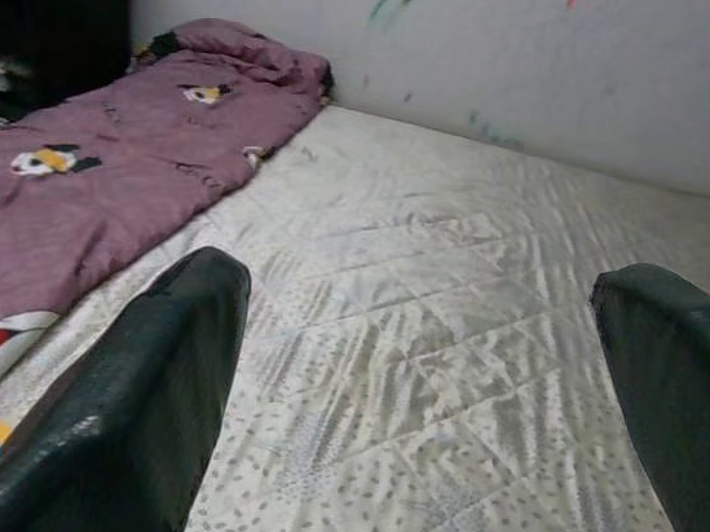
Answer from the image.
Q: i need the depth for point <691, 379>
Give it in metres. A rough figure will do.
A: 0.07 m, roughly.
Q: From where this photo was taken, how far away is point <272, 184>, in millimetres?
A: Looks like 968 mm.
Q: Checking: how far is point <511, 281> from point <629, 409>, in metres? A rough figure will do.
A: My estimate is 0.77 m.
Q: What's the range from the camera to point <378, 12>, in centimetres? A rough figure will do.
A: Around 130 cm.
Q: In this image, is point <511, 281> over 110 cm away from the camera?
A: no
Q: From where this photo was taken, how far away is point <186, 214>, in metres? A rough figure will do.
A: Roughly 0.82 m.
